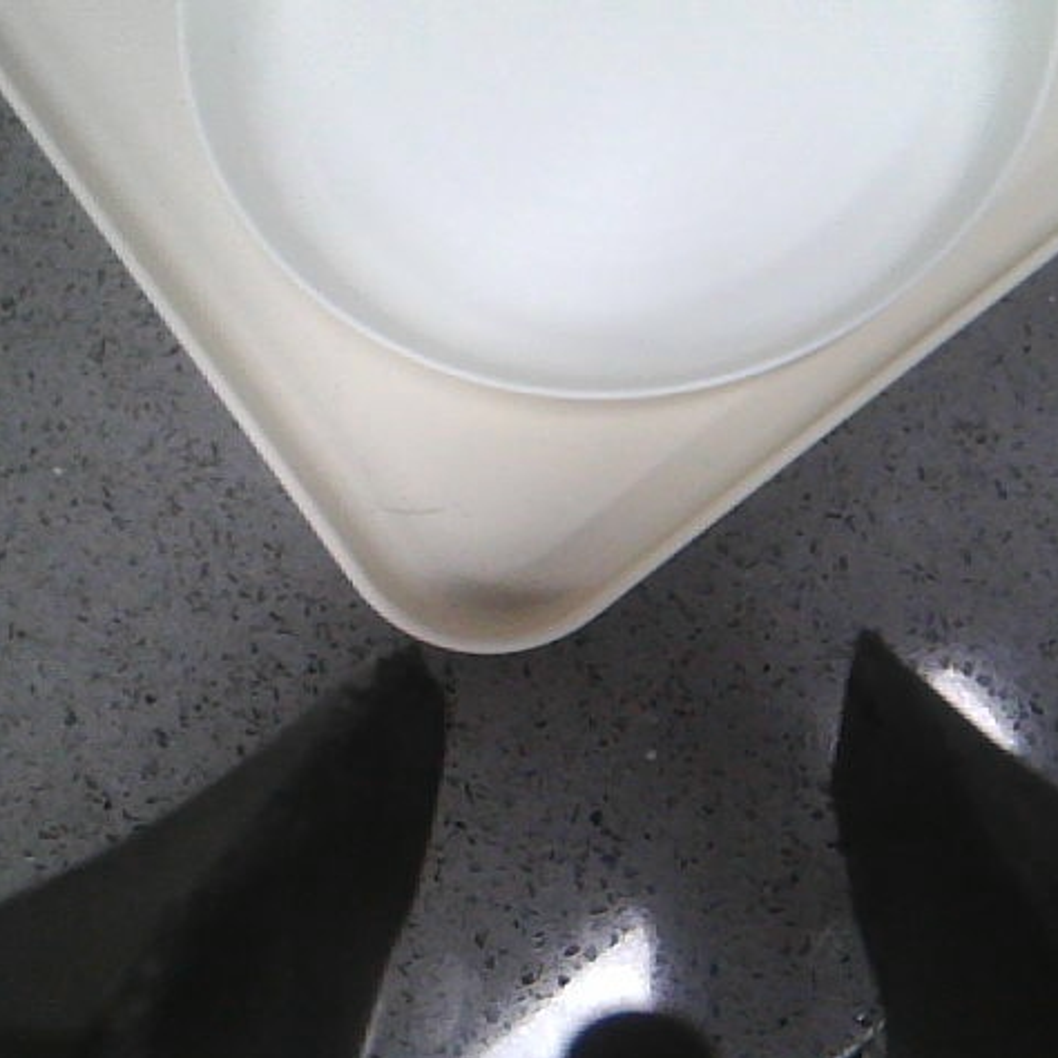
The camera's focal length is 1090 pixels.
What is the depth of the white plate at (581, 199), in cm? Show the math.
True span ≈ 15.9 cm
Edge pixels: (233, 198), (987, 198)
Apparent span = 987 − 233 = 754 px
Distance from the camera = focal length × true span / apparent span = 1090 × 15.9 / 754 = 23.0 cm
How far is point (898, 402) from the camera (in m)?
0.229
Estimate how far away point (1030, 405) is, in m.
0.226
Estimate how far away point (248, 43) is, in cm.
25.0
